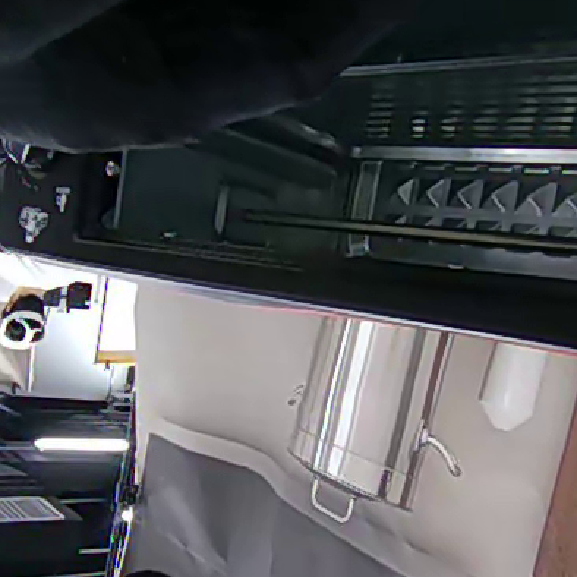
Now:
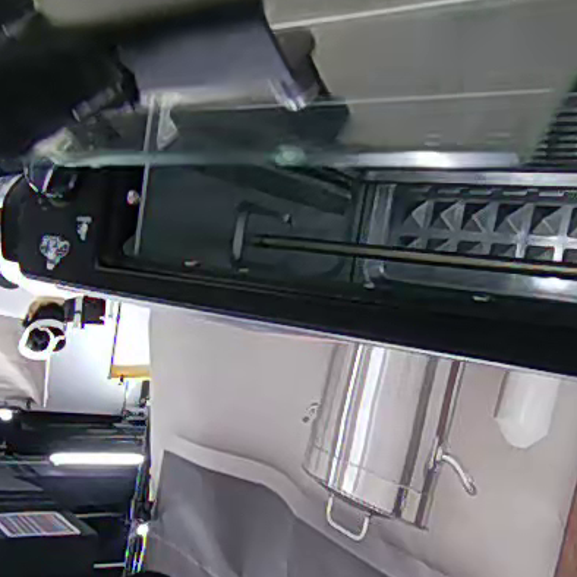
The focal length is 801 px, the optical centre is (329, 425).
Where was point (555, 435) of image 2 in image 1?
[539, 417]
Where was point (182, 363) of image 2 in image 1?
[166, 343]
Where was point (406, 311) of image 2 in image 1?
[382, 278]
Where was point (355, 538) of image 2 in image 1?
[340, 520]
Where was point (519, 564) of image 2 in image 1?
[502, 545]
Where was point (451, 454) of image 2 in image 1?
[436, 436]
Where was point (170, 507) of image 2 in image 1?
[155, 490]
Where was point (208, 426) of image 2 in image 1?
[193, 409]
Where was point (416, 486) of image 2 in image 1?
[401, 468]
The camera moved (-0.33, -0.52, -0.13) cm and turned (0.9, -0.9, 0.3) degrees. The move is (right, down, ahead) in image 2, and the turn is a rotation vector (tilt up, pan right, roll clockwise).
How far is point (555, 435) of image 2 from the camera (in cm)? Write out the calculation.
In image 1: (539, 417)
Lens distortion: small
With the camera's turn undone = (539, 417) rotated by (-0.9, 0.9, -0.3) degrees = (552, 428)
Disparity in y = 428 − 435 = -7 px, too small to triangulate
Depth ≈ 61.9 cm
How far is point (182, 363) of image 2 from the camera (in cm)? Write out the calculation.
In image 1: (166, 343)
Lens distortion: small
With the camera's turn undone = (166, 343) rotated by (-0.9, 0.9, -0.3) degrees = (179, 357)
Disparity in y = 357 − 363 = -6 px, too small to triangulate
Depth ≈ 104.6 cm
